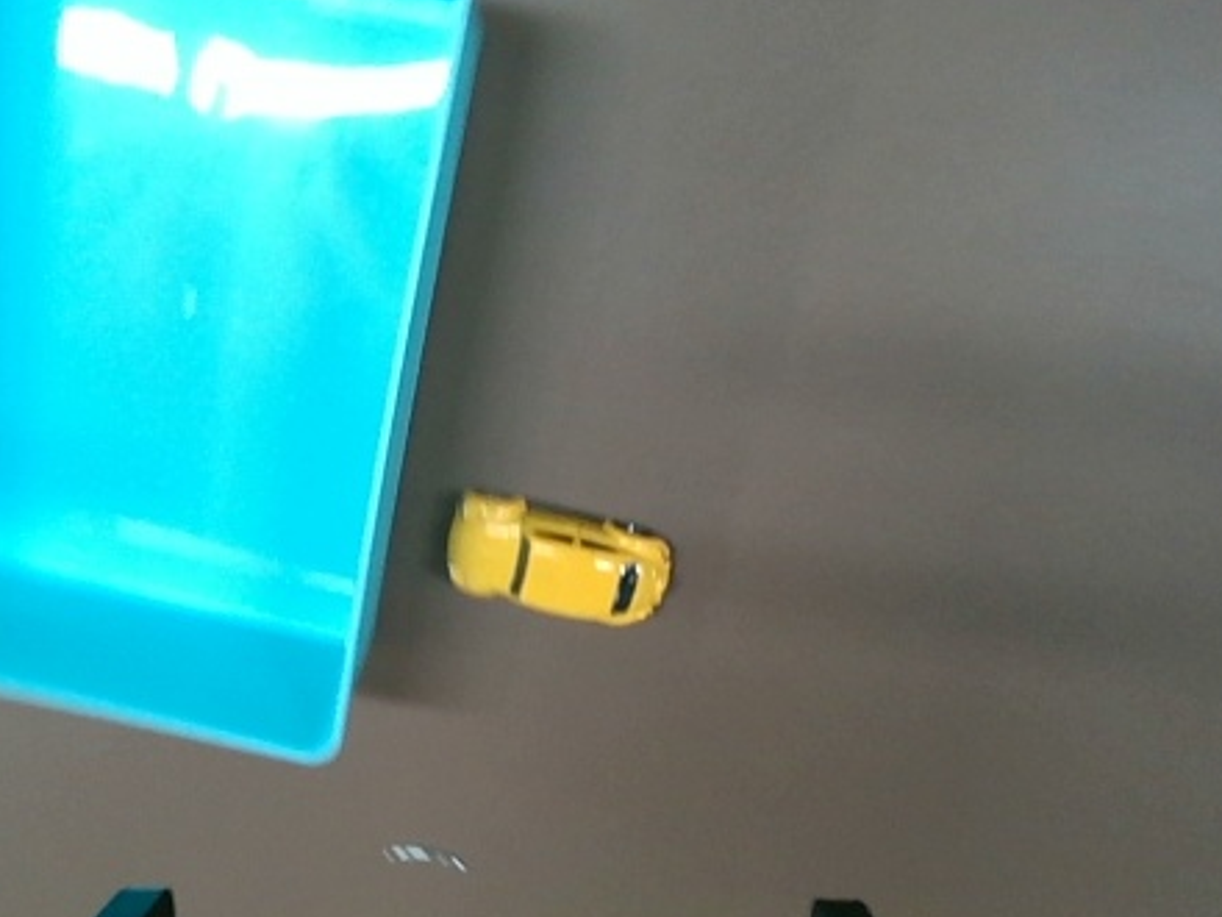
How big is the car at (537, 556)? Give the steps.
Actual span ~ 10.6 cm
Edge pixels: (448, 535), (667, 588)
Span in the image = sqrt((667 - 448)**2 + (588 - 535)**2) = 225 px
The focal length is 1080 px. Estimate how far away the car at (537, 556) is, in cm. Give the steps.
Distance = focal length * actual span / span in the image = 1080 * 10.6 / 225 = 50.9 cm
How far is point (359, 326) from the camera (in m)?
0.496
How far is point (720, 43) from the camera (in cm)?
44.6
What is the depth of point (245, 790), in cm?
58.5
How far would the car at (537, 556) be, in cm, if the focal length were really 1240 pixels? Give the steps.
Distance = focal length * actual span / span in the image = 1240 * 10.6 / 225 = 58.4 cm
